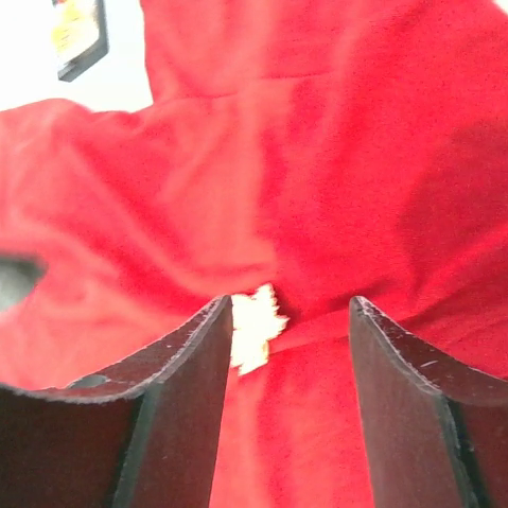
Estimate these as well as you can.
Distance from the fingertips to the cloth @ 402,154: 7.3 centimetres.
